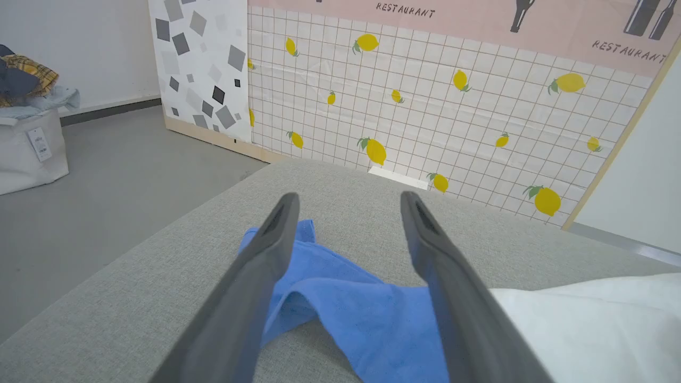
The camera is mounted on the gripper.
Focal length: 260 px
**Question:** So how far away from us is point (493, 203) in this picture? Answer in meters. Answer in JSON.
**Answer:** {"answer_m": 0.904}

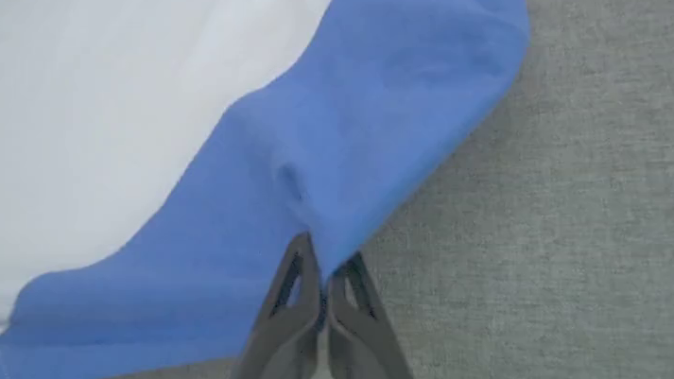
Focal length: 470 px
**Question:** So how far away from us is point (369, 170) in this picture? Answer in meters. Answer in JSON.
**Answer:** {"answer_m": 0.132}

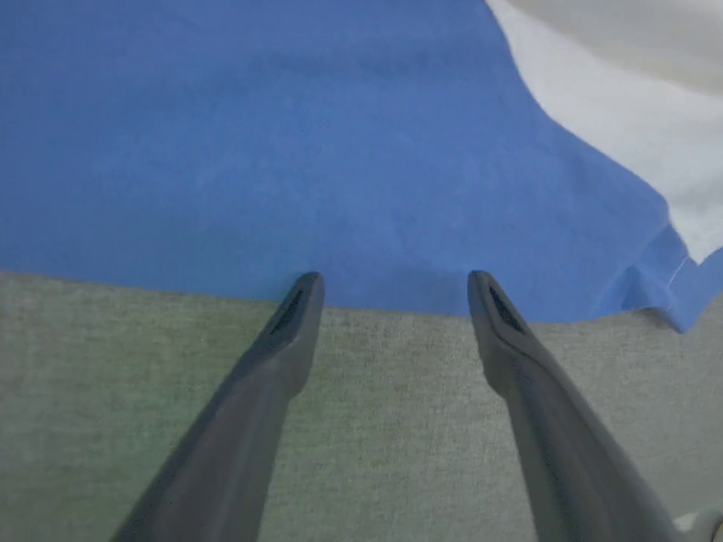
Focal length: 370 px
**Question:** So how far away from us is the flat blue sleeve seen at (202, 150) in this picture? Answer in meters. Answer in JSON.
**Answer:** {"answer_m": 0.100}

